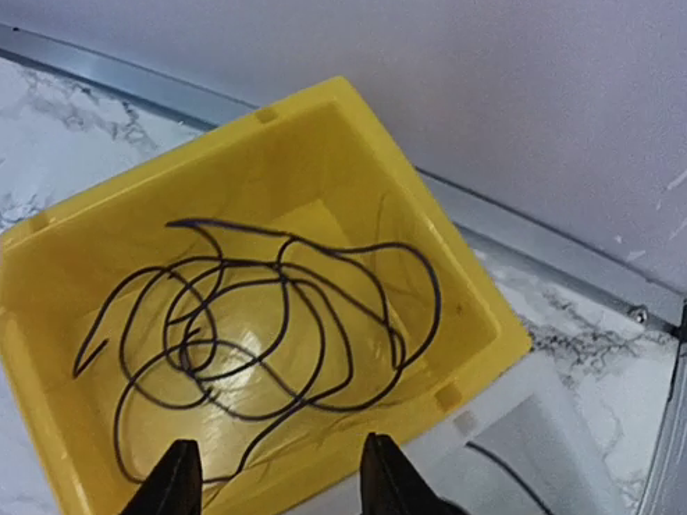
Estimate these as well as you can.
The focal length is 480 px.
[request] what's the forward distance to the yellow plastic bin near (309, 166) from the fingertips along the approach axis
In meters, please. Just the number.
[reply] 0.128
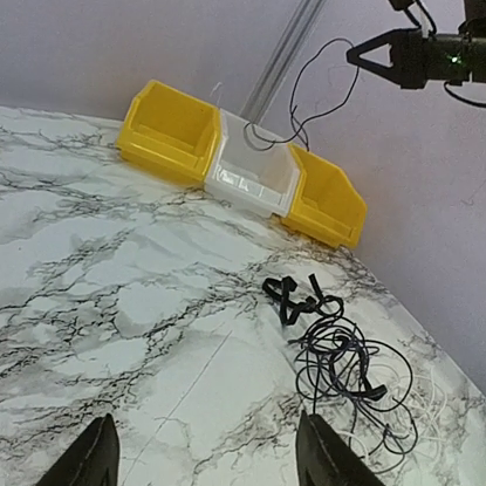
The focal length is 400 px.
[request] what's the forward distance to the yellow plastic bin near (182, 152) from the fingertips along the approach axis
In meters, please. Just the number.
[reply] 0.423
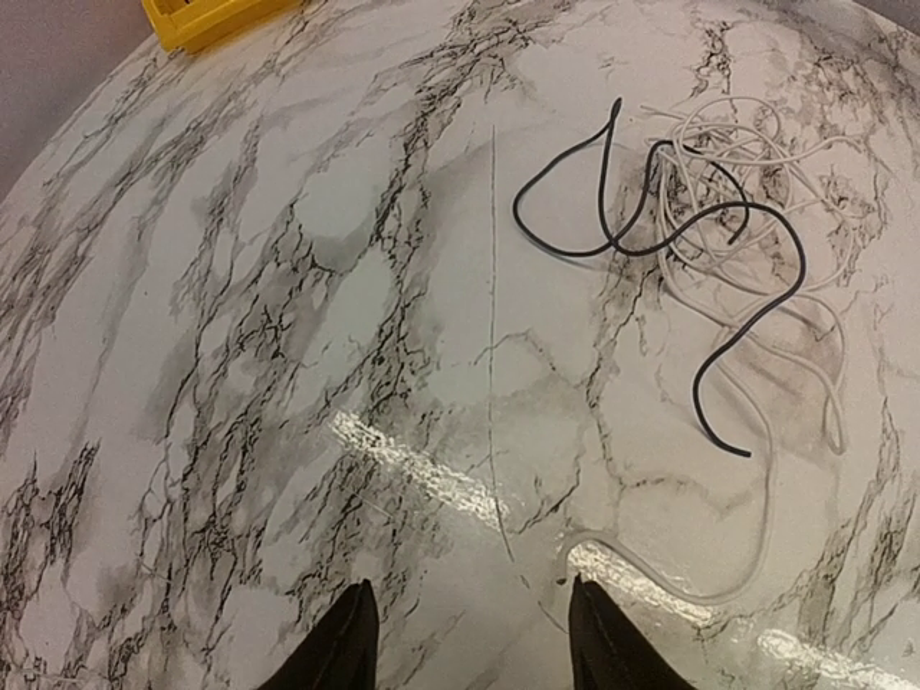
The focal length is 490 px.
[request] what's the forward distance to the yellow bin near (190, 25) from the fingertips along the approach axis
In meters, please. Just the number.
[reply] 0.274
